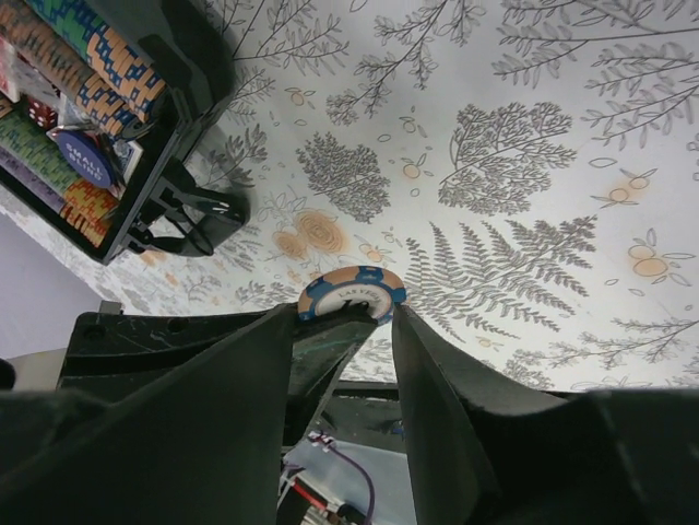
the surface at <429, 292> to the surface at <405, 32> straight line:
0.167 meters
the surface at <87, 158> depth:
0.306 meters
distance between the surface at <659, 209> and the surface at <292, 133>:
0.186 meters
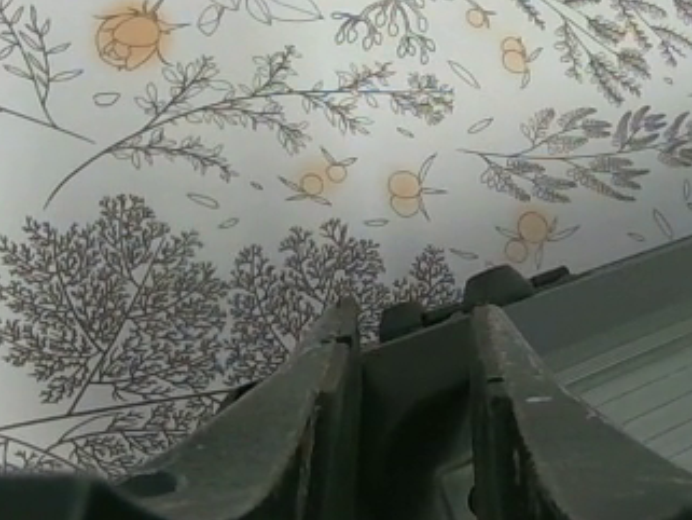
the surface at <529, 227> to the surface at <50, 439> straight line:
0.157 meters
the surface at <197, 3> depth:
0.258 meters
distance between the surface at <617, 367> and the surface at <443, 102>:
0.137 meters
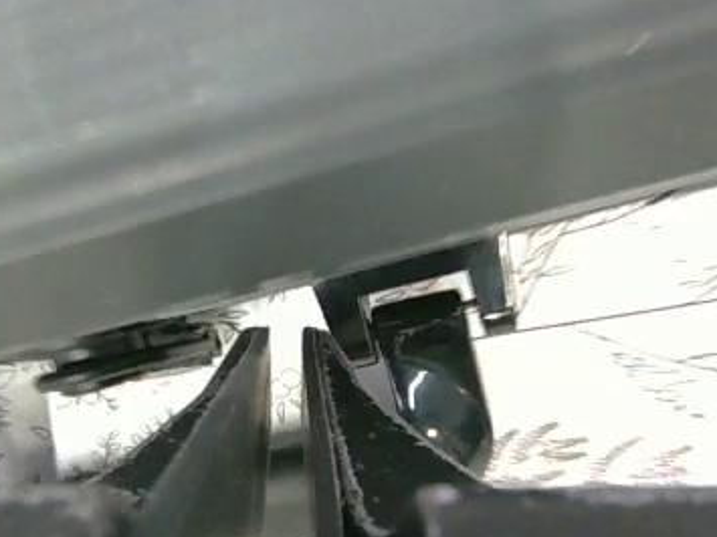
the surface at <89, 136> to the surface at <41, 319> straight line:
0.023 meters
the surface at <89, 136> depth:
0.094 meters
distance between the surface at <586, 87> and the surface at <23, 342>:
0.072 meters
